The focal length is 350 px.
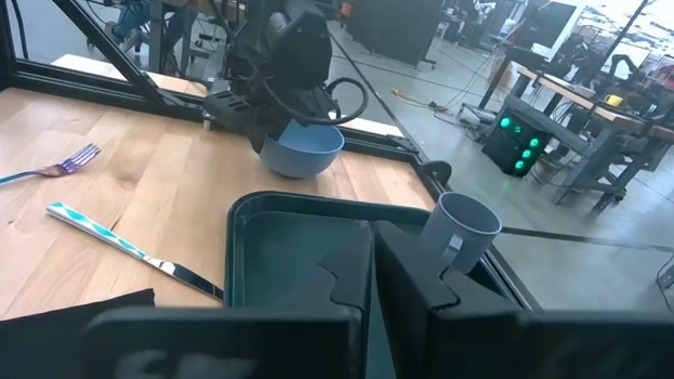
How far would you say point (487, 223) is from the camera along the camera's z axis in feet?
1.523

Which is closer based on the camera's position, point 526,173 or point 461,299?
point 461,299

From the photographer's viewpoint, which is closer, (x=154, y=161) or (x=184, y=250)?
(x=184, y=250)

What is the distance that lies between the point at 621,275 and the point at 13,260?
305.2 cm

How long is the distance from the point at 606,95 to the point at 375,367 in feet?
11.636

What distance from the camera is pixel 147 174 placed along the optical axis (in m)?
0.471

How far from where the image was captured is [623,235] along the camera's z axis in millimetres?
2948

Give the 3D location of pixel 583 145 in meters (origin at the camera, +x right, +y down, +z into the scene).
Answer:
(2.110, -0.376, 2.979)

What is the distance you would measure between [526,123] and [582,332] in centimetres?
374.5

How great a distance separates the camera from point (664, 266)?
8.728 ft

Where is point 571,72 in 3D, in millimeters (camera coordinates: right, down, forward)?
(2251, -1126, 3329)

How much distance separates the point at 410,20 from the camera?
193.52 inches

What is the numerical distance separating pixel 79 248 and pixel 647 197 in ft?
17.291

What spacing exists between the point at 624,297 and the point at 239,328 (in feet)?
9.319

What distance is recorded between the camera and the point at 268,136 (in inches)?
19.76

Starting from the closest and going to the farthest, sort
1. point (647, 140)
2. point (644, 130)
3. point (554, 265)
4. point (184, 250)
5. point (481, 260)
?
point (184, 250)
point (481, 260)
point (554, 265)
point (644, 130)
point (647, 140)

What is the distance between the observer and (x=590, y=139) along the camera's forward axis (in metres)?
3.125

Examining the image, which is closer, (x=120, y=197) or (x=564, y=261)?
(x=120, y=197)

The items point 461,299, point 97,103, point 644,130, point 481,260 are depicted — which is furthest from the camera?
point 644,130

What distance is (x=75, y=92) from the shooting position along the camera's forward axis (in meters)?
0.568

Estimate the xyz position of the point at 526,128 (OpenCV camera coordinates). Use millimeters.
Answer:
(1774, -574, 3274)

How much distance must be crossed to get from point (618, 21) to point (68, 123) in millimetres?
4210

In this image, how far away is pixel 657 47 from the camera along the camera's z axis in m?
3.012
